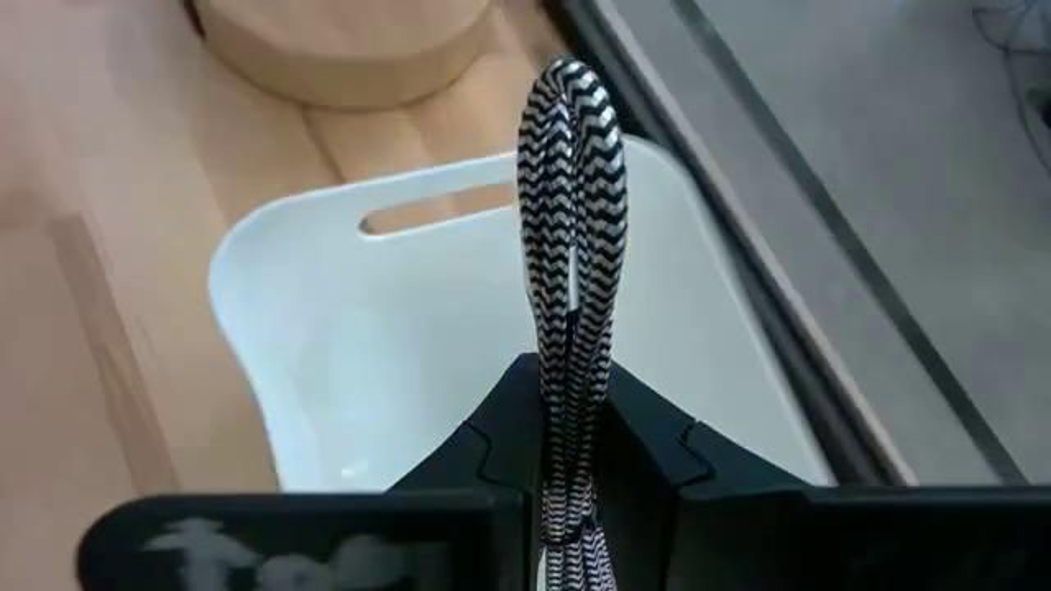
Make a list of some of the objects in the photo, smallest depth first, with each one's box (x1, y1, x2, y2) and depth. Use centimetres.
1. white plastic cutting board: [210, 138, 829, 491], 20.5 cm
2. round wooden board: [197, 0, 489, 108], 20.8 cm

